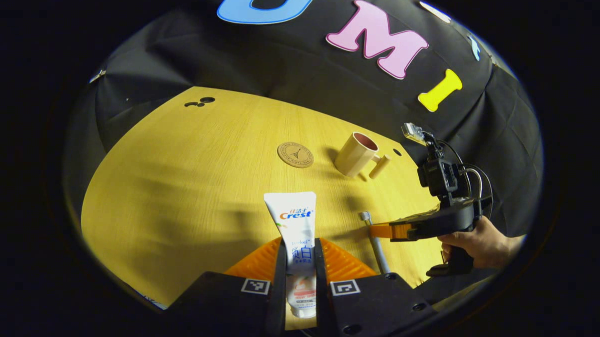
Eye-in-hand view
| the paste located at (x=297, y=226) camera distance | 0.113 m |
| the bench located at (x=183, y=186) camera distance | 0.224 m |
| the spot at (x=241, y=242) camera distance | 0.200 m |
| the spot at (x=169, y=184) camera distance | 0.211 m |
